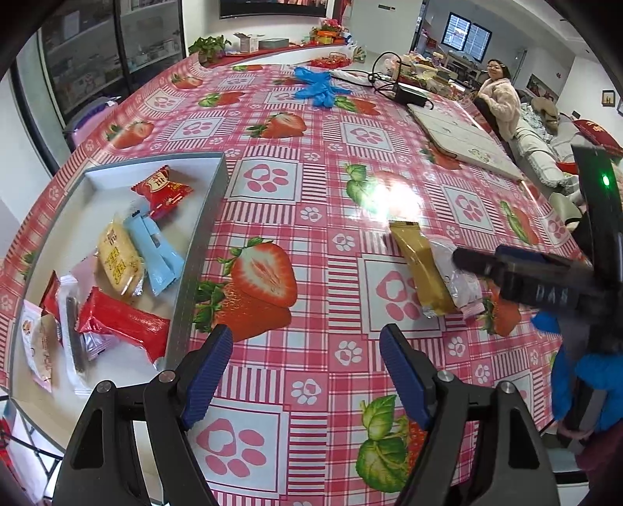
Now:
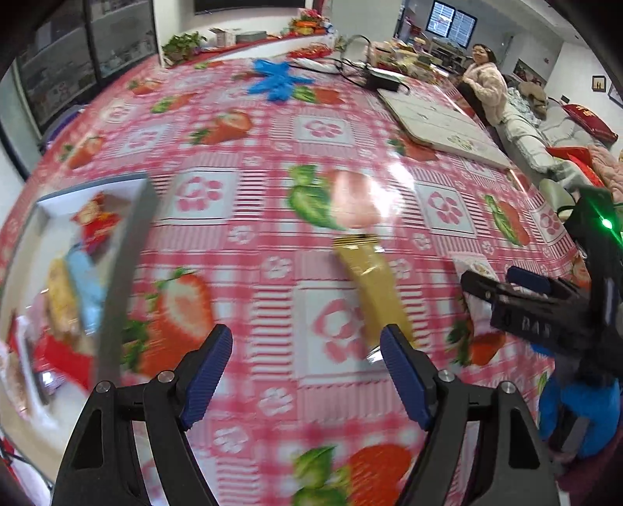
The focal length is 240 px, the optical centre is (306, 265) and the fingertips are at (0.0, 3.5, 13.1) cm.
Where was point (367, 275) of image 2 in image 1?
[416, 252]
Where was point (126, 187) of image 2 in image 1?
[197, 164]
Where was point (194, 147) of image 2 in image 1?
[254, 139]
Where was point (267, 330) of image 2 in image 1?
[339, 292]
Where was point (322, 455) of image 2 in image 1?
[385, 404]
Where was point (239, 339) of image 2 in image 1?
[315, 299]
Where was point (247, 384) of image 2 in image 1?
[323, 337]
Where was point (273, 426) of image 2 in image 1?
[345, 376]
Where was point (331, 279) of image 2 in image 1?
[387, 254]
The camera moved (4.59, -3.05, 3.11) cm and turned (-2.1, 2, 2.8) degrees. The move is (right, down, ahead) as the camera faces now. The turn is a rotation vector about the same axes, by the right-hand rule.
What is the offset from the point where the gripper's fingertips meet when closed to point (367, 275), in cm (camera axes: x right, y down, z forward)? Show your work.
In image 1: (416, 252)
Lens distortion: too large to triangulate
Estimated depth: about 16.5 cm
Right of the camera = (x - centre x) * depth / focal length = (367 - 306) * 16.5 / 240 = 4.2 cm
Down from the camera = (y - centre y) * depth / focal length = (275 - 265) * 16.5 / 240 = 0.7 cm
Offset = (right, down, depth) - fingertips = (4.2, 0.7, 16.5) - (0.0, 3.5, 13.1) = (4.2, -2.8, 3.4) cm
Would closing now pinch that exact spot? no
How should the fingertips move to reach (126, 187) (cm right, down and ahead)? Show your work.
In image 1: (197, 164)
Lens distortion: too large to triangulate
Estimated depth: about 16.9 cm
Right of the camera: about -16.9 cm
Down from the camera: about -7.3 cm
Offset = (right, down, depth) - fingertips = (-16.9, -7.3, 16.9) - (0.0, 3.5, 13.1) = (-16.9, -10.8, 3.8) cm
Would closing now pinch that exact spot? no
